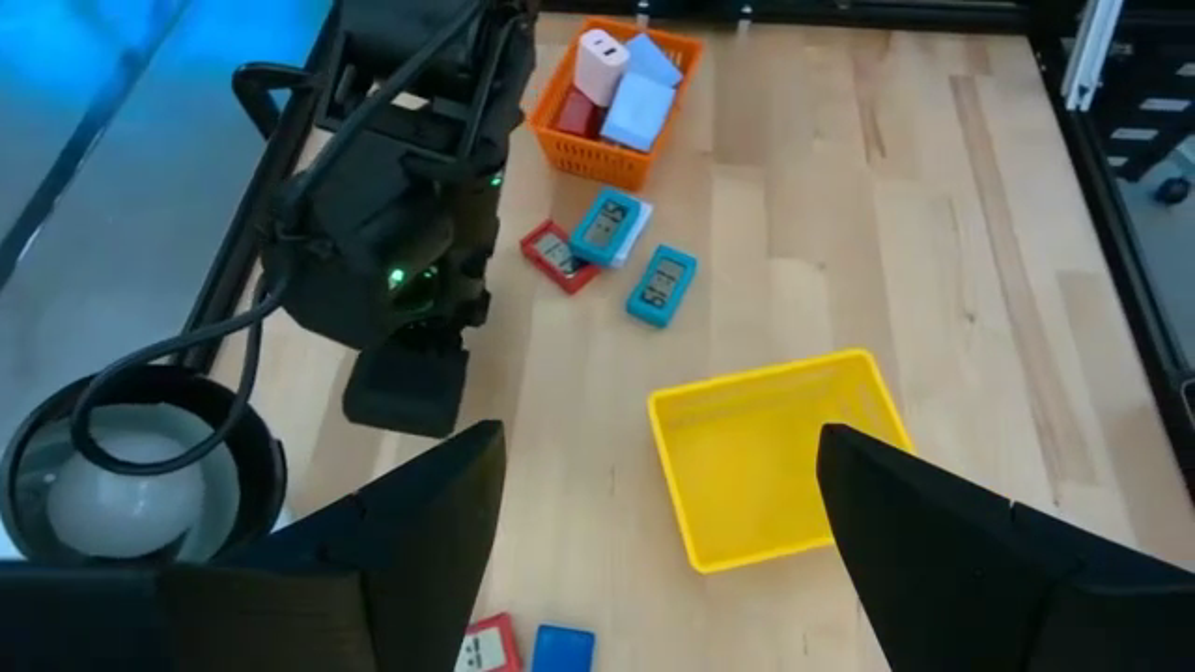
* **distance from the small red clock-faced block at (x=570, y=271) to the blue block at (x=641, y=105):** 14.7 cm
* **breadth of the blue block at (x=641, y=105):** 4.4 cm
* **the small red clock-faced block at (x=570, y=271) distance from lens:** 48.4 cm
